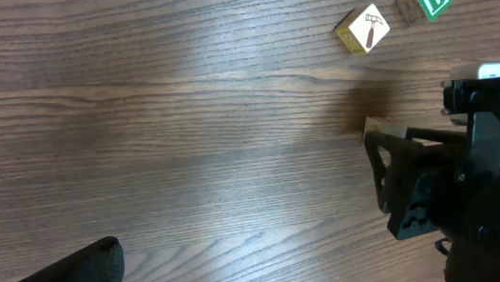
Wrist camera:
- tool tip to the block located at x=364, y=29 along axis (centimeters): 21
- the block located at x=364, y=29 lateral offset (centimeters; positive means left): -7
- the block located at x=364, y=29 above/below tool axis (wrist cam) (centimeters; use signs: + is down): -5
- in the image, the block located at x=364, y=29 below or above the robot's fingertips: above
